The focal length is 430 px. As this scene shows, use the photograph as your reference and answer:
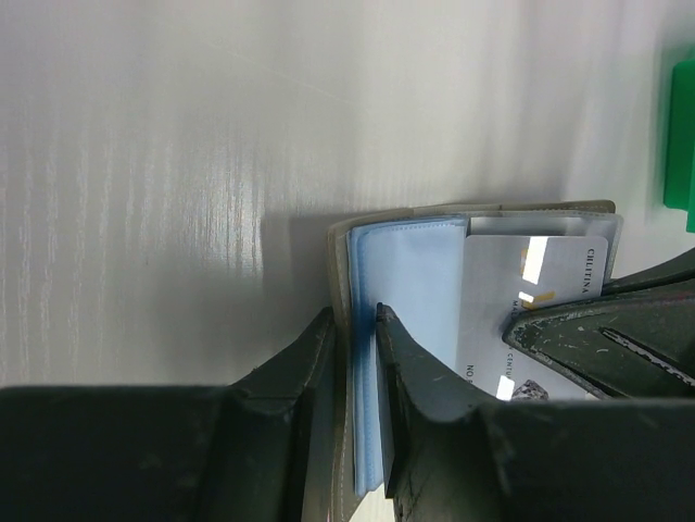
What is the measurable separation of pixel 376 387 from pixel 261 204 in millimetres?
71

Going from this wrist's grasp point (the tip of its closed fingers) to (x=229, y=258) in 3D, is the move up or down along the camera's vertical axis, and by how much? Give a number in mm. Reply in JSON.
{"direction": "up", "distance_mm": 20}

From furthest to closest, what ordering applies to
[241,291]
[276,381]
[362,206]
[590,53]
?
[590,53], [362,206], [241,291], [276,381]

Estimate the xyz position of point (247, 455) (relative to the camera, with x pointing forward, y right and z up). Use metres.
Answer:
(0.043, -0.011, -0.020)

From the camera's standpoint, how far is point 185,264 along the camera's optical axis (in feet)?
0.388

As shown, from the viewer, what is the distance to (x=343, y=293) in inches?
5.21

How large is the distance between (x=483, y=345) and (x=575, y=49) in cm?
15.8

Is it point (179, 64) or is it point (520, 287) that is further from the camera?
point (520, 287)

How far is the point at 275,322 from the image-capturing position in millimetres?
139

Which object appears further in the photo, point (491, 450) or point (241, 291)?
point (241, 291)

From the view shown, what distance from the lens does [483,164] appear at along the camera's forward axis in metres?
0.186

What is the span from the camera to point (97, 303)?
4.21 inches

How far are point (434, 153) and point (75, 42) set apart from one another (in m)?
0.120

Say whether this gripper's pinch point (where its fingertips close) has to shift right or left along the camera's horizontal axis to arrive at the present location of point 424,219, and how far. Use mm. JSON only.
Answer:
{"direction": "right", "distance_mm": 25}

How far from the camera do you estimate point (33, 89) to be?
92mm

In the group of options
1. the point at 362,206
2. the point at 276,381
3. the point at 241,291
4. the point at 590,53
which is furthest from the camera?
the point at 590,53

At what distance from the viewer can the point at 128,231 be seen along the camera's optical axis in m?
0.108

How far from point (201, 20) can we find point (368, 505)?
0.608 ft

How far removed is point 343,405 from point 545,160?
0.529 feet

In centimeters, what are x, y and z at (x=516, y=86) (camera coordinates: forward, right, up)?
(19.1, 7.4, 7.9)

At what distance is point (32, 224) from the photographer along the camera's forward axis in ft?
0.316

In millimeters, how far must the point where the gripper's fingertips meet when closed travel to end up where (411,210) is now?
47

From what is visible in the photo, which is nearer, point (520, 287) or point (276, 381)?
point (276, 381)

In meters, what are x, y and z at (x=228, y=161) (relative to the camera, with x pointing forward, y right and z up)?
(0.120, -0.035, 0.028)

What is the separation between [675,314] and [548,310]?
0.143 feet

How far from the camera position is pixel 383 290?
0.470 ft

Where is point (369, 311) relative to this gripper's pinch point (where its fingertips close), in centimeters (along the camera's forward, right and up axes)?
(-1.0, 0.5, 0.3)
